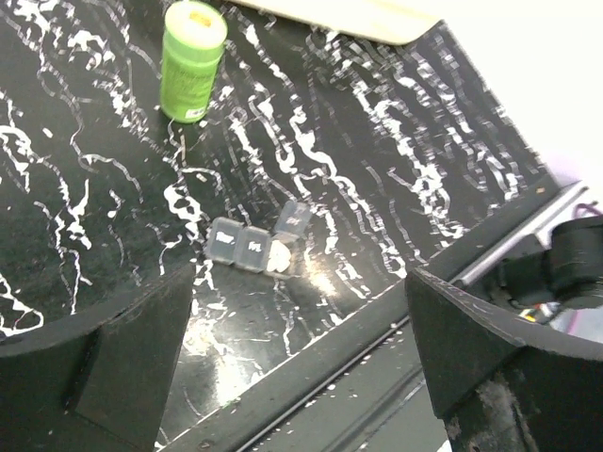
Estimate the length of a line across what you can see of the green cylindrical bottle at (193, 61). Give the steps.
Physical span ≈ 4.9 cm
Endpoints: (162, 59), (219, 64)
Apparent span = √((219 - 162)² + (64 - 59)²) = 57 px
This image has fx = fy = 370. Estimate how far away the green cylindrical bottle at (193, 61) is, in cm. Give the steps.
Distance = focal length · physical span / apparent span = 370 · 4.9 / 57 = 31.8 cm
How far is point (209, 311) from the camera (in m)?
0.333
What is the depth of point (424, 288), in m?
0.128
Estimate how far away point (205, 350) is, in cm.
32.1
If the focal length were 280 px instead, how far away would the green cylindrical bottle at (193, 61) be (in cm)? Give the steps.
Distance = focal length · physical span / apparent span = 280 · 4.9 / 57 = 24.1 cm
